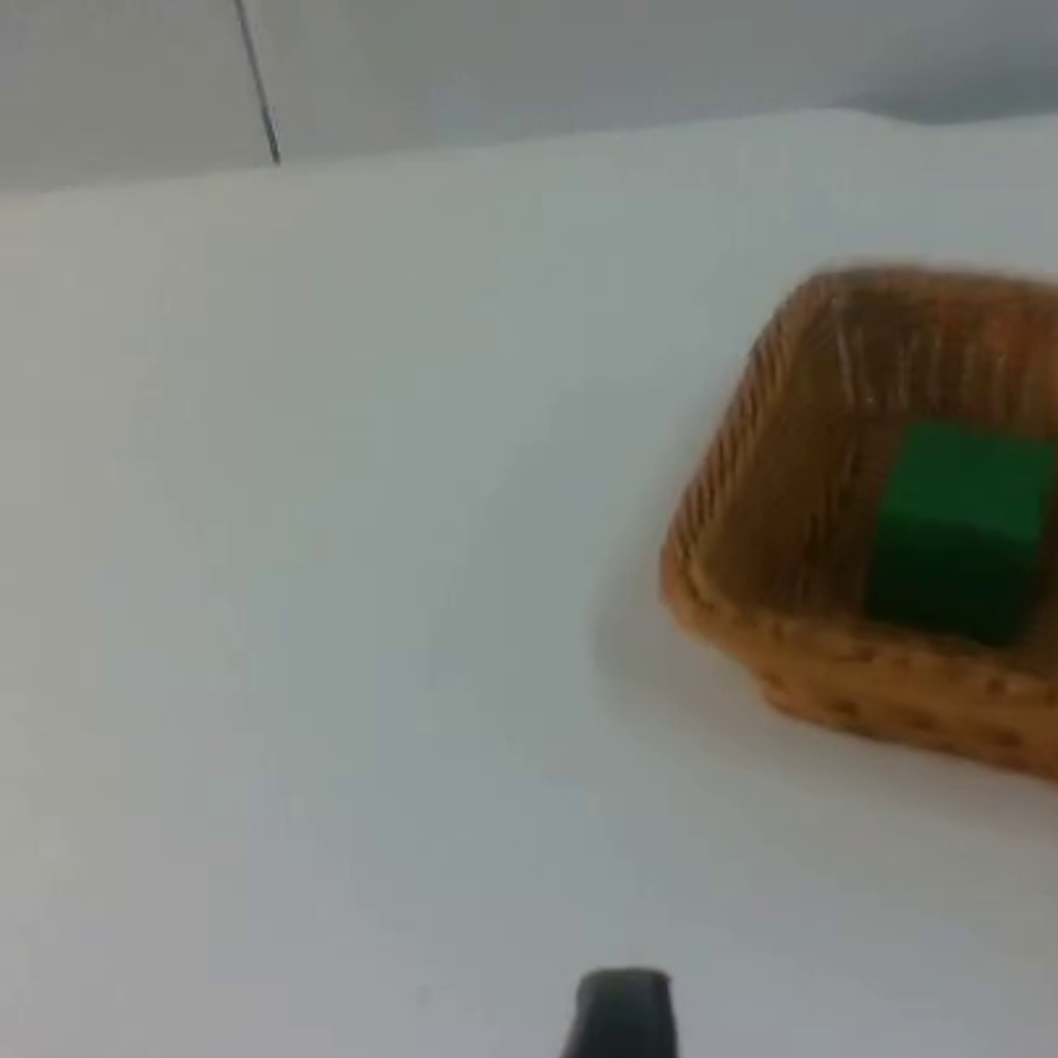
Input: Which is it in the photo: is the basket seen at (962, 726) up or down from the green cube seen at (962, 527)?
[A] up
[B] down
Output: [B]
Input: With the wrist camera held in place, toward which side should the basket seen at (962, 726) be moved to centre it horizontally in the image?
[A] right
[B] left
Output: [B]
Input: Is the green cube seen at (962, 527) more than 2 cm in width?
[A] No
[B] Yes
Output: [B]
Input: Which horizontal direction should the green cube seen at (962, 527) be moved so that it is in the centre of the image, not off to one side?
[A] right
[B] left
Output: [B]
